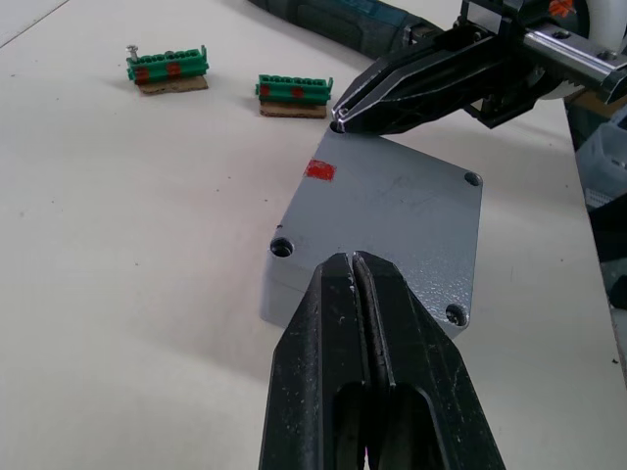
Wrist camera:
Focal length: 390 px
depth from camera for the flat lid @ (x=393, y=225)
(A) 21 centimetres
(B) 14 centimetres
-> (B)
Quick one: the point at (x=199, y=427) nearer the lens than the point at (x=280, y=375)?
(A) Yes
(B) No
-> (B)
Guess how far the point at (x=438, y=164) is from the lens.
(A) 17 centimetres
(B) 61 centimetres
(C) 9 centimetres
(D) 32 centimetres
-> (A)
